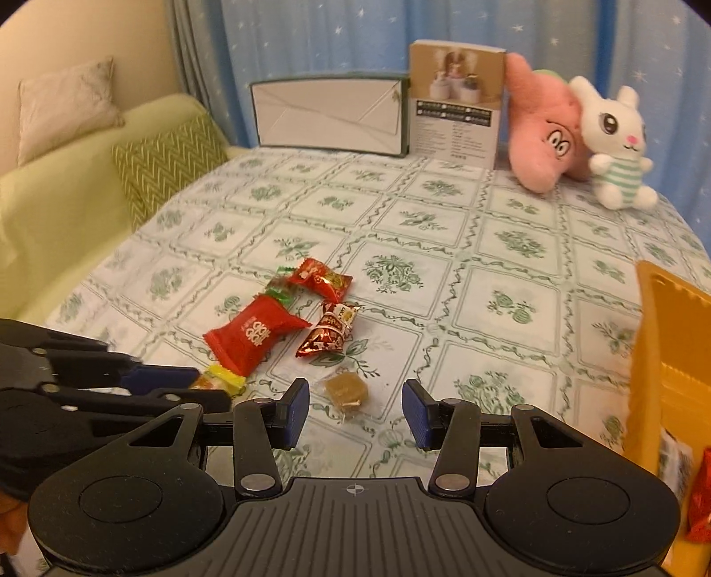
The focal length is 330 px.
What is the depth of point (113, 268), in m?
0.32
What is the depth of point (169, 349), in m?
0.23
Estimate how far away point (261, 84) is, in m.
0.46
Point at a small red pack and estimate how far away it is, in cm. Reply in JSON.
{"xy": [240, 343], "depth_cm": 21.3}
